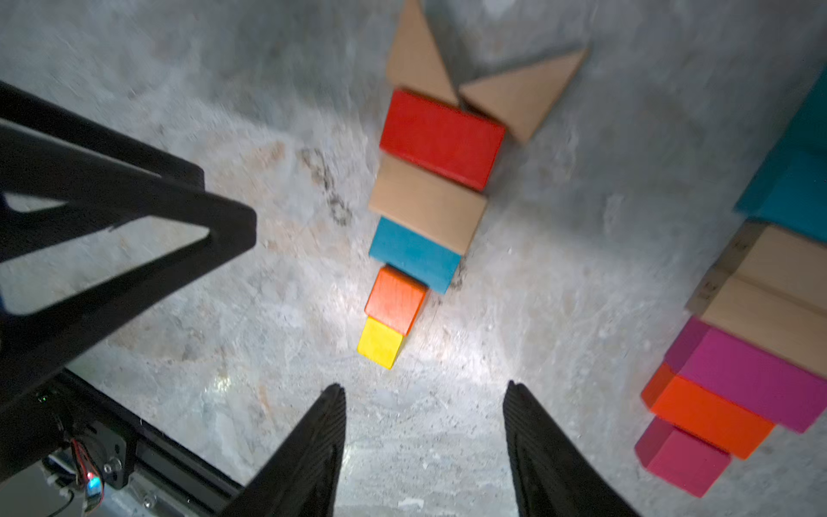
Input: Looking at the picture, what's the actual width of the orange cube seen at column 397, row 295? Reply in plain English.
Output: Measured across, the orange cube seen at column 397, row 295 comes to 0.029 meters.
